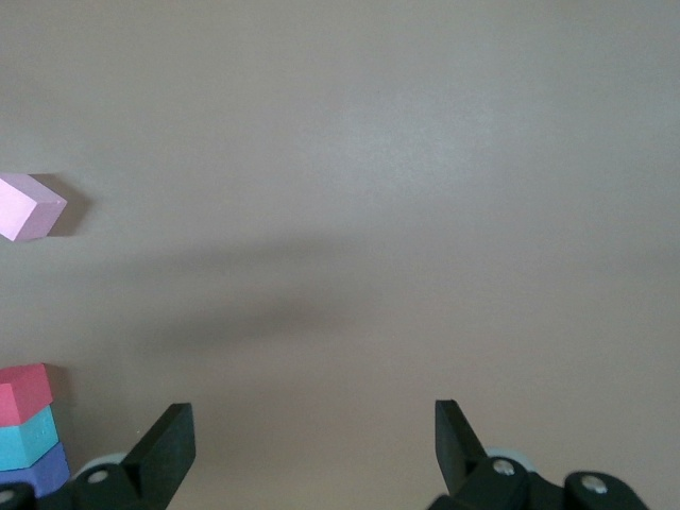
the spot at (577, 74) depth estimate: 53.1 cm
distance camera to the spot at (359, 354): 58.6 cm
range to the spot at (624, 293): 57.5 cm
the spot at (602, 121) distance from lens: 54.0 cm
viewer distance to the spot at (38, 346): 58.1 cm
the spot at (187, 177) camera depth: 54.7 cm
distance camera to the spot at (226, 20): 51.8 cm
